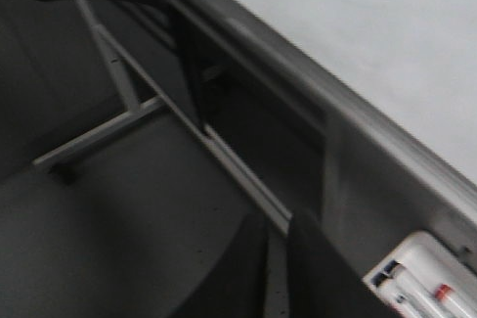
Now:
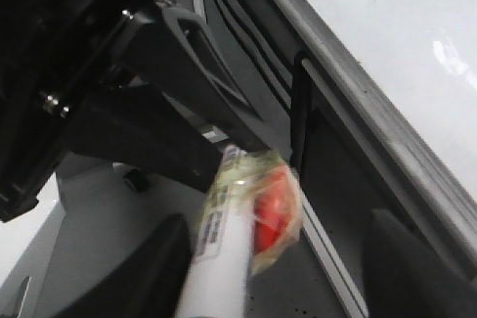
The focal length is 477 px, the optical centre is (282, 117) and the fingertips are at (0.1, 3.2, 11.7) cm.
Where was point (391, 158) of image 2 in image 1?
[228, 31]
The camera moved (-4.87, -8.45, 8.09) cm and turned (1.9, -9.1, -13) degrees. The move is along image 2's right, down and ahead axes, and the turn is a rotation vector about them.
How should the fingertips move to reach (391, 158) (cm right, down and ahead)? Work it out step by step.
In image 1: (228, 31)
Lens distortion: small
Corrected for the turn = (228, 31) rotated by (-1.9, 9.1, 13) degrees = (322, 46)
Shift in y = 46 − 158 = -112 px
Pixels from centre = 46 − 117 = -71 px
Depth = (focal length × move down − pixels from centre × move ahead) ÷ shift = (477 × (-8.45) − (-71) × 8.09) ÷ (-112) = (-4030.65 − (-574.39)) ÷ (-112) = -3456.26 ÷ (-112) = 30.9 cm
Right of the camera = (x − centre x) × depth ÷ focal length = (391 − 282) × 30.9 ÷ 477 = 7.1 cm
Down from the camera = (y − centre y) × depth ÷ focal length = (158 − 117) × 30.9 ÷ 477 = 2.7 cm
Offset = (right, down, depth) − fingertips = (7.1, 2.7, 30.9) − (0.1, 3.2, 11.7) = (7.0, -0.5, 19.2) cm
Between the fingers? no
